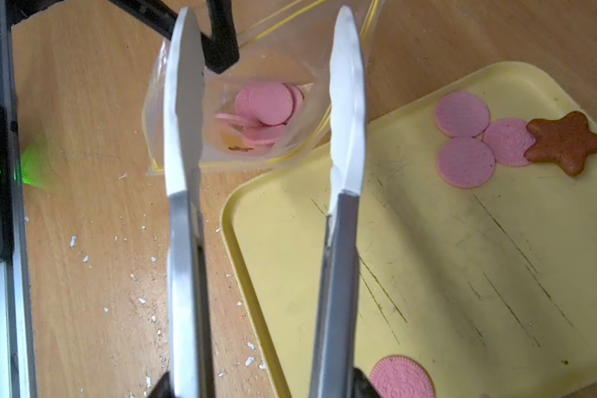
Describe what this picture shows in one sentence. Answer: A two-fingered gripper with white tips is held over a wooden surface, with a clear plastic bag of pink discs and a yellow tray holding more pink discs and a brown star-shaped piece.
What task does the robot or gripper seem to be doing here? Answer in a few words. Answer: Moving items between a tray and a bag
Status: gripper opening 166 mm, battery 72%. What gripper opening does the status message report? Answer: The reported gripper opening is 166 mm.
Which horizontal and vertical shift centers the end effector on the brown star cookie seen at (567, 142) (inches)? Answer: right: 9.4 in / up: 0.5 in
left/right distance from the fingertips to the yellow tray seen at (490, 264)
In inches, please. Answer: right: 6.9 in
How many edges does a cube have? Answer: A cube has 12 edges.
How much reach is still needed along the approach axis to get level with the yellow tray seen at (490, 264) (inches)? Answer: roughly 5.5 in
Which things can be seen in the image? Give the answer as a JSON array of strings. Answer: ["gripper fingers", "clear plastic bag", "pink round discs", "brown star-shaped piece", "yellow tray", "wooden surface", "white crumbs"]
